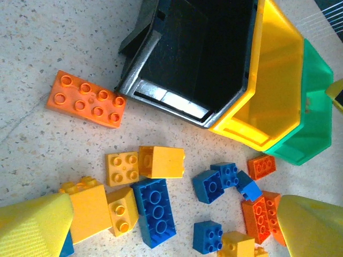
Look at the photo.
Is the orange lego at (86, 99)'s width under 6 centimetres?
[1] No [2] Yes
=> [2]
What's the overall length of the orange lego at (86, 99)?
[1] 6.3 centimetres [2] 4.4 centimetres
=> [1]
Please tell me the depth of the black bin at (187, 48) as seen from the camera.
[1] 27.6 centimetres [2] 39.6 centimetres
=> [1]
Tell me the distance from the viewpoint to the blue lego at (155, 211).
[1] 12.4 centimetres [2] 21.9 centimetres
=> [2]
